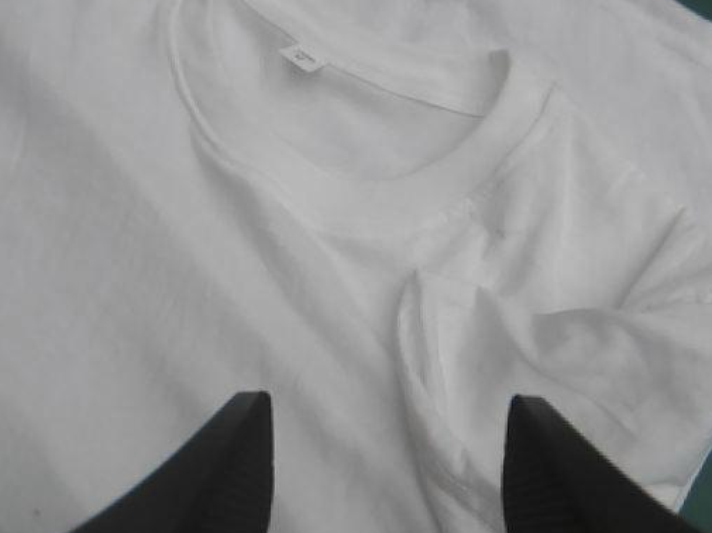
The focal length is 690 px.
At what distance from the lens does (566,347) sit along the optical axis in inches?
9.75

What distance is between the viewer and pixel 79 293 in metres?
0.289

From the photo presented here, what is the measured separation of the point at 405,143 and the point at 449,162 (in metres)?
0.021

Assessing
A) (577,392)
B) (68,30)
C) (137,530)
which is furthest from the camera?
(68,30)

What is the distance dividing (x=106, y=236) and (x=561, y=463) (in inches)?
9.55

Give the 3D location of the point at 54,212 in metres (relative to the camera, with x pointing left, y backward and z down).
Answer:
(0.127, -0.299, -0.023)

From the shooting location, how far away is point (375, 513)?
25.3 cm

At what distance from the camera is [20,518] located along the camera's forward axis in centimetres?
26.9

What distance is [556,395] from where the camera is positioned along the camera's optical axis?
247 mm

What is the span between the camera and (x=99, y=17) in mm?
319

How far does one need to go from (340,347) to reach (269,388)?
0.031 meters

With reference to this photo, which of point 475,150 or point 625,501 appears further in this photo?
point 475,150

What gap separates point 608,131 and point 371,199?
0.100 m

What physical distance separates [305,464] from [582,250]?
0.439ft

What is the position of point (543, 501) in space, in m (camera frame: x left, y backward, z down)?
(-0.026, -0.096, 0.032)

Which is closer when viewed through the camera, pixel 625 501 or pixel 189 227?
pixel 625 501

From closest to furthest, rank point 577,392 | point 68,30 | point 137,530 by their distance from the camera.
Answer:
point 137,530 < point 577,392 < point 68,30

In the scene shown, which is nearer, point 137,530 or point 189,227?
point 137,530

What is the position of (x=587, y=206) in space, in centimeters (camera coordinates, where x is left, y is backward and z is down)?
(-9.1, -27.2, -2.4)

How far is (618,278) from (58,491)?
0.227 meters

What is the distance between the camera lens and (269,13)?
1.021 feet

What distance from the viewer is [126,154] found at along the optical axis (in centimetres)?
30.1

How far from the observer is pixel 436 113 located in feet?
0.953
